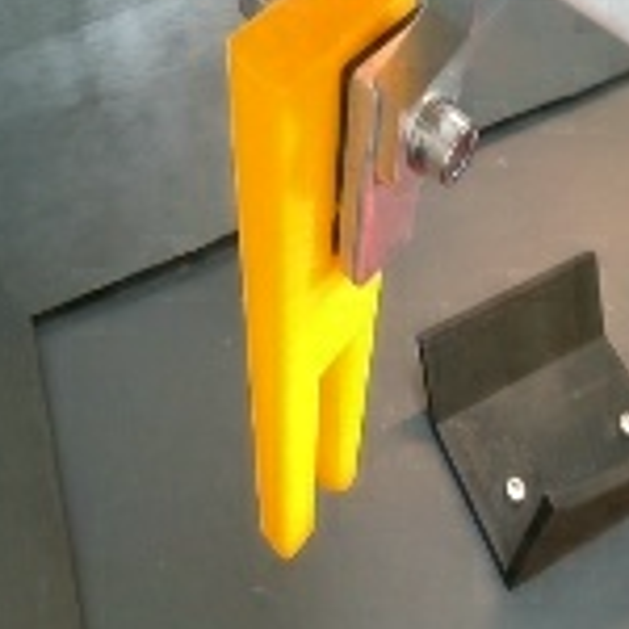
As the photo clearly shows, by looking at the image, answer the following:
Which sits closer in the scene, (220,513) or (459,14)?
(459,14)

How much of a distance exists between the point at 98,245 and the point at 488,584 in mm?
276

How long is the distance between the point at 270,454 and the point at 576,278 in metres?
0.26

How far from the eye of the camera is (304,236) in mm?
141

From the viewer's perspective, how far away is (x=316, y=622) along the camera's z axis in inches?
12.99

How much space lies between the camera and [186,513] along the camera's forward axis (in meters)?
0.35

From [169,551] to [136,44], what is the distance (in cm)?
23.4

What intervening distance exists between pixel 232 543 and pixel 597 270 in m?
0.24

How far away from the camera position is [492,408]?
14.97 inches

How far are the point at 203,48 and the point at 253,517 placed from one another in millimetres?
225

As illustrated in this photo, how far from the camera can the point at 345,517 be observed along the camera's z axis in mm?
356

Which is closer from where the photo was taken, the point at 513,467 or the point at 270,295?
the point at 270,295

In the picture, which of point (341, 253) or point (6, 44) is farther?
point (6, 44)

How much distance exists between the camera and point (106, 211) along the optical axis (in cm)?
41.3

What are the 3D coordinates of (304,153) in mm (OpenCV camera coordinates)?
(-2, -23, 128)

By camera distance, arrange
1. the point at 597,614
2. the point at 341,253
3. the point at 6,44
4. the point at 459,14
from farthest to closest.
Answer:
the point at 6,44, the point at 597,614, the point at 341,253, the point at 459,14

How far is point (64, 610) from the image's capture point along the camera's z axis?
1.035 feet

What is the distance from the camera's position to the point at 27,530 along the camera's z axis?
323mm

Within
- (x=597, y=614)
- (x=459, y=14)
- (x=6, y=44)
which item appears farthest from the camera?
(x=6, y=44)

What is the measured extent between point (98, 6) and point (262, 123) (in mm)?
328

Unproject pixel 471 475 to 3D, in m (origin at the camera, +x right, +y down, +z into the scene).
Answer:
(0.086, 0.067, 0.361)

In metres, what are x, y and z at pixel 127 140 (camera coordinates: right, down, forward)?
(-0.118, -0.082, 0.414)

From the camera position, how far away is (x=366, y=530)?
35.3 cm
